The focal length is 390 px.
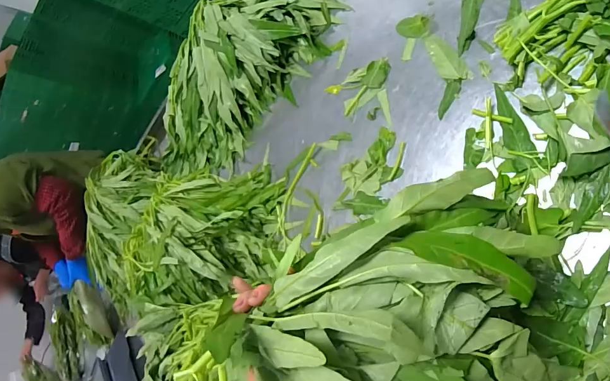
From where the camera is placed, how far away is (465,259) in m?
0.264

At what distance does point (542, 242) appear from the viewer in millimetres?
274

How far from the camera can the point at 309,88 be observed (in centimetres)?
72.8

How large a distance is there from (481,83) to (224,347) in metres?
0.462

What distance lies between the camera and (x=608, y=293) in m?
0.325

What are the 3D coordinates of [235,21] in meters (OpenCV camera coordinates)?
(-0.159, -0.343, 0.749)

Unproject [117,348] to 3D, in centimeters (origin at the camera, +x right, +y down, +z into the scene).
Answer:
(-62.1, 45.0, 106.8)

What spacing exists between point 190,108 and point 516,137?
67.7 centimetres

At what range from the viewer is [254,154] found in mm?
811

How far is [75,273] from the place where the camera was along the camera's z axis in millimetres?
1160

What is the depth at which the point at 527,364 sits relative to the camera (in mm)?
268

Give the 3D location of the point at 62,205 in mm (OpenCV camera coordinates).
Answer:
(-765, 12, 1051)

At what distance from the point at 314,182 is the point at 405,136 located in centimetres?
17.6

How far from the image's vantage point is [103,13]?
2.375 meters

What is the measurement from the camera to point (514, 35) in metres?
0.447

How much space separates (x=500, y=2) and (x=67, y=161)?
1.204m

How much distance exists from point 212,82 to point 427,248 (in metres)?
0.649
